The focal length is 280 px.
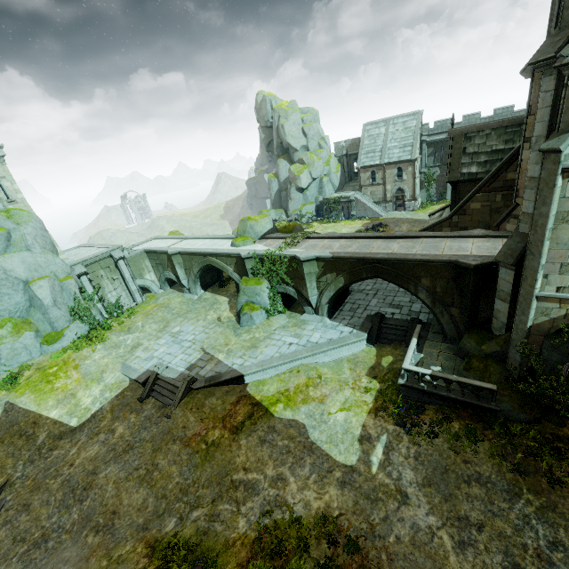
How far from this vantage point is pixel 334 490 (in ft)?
38.1

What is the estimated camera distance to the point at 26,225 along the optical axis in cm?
2130

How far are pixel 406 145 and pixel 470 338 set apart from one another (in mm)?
36773

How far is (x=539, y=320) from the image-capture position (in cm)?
1106

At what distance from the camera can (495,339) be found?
13.6 meters

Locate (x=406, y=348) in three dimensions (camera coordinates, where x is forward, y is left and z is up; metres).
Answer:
(17.03, -7.32, -3.86)

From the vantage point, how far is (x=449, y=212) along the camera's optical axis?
21.7 m

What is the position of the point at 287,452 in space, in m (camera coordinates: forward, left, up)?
(13.49, -0.15, -7.95)

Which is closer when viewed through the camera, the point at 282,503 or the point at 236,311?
the point at 282,503

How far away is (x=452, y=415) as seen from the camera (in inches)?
504

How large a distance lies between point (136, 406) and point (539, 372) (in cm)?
2059

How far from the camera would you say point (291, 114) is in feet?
161

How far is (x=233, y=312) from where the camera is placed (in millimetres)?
23891

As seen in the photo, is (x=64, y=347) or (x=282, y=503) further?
(x=64, y=347)

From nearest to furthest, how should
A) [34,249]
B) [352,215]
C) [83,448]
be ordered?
1. [83,448]
2. [34,249]
3. [352,215]

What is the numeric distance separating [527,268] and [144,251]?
101 feet

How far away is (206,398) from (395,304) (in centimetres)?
1401

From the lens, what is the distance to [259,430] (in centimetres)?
1455

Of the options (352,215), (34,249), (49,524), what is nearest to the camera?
(49,524)

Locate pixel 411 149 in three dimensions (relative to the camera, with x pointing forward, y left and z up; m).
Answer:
(41.16, -18.33, 19.48)

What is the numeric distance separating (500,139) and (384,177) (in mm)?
27149

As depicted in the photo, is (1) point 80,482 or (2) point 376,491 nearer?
(2) point 376,491

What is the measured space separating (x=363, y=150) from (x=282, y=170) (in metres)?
14.9
